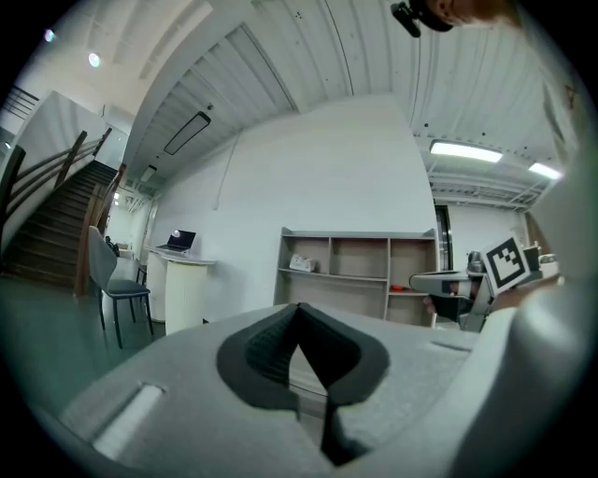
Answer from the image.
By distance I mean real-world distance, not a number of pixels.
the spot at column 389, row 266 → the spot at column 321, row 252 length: 41.0 cm.
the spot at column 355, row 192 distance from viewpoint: 89.7 cm.
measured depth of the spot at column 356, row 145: 96.0 cm.
